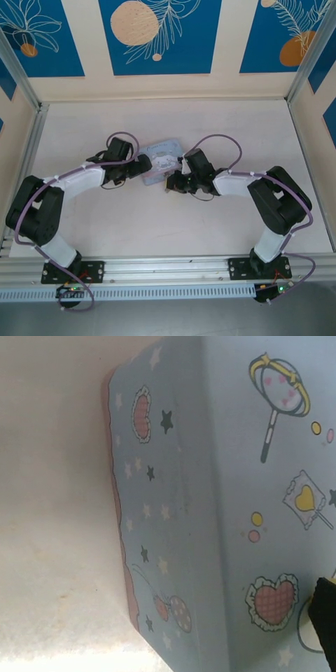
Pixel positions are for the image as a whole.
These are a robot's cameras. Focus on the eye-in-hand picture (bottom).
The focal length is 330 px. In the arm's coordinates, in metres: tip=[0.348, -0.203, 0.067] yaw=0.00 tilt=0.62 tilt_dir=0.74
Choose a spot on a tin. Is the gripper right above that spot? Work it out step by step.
Tin: at (249, 484)
Spot straight below the gripper: (89, 553)
Offset right in the picture ≈ 0.015 m
Offset up in the picture ≈ 0.033 m
Picture right, in the arm's axes = (cos(yaw), sin(yaw)) = (cos(0.00), sin(0.00)) = (1.000, 0.000)
Picture up, in the arm's axes = (-sin(yaw), cos(yaw)) = (0.000, 1.000)
Move = offset right × picture right + offset up × picture up = 0.015 × (1.000, 0.000) + 0.033 × (0.000, 1.000) = (0.015, 0.033) m
Goal = tip + move = (0.348, -0.203) + (0.015, 0.033) = (0.363, -0.170) m
Length of the move = √(0.015² + 0.033²) = 0.036 m
Lined up (within 0.02 m)? 0.036 ≥ 0.02, so no
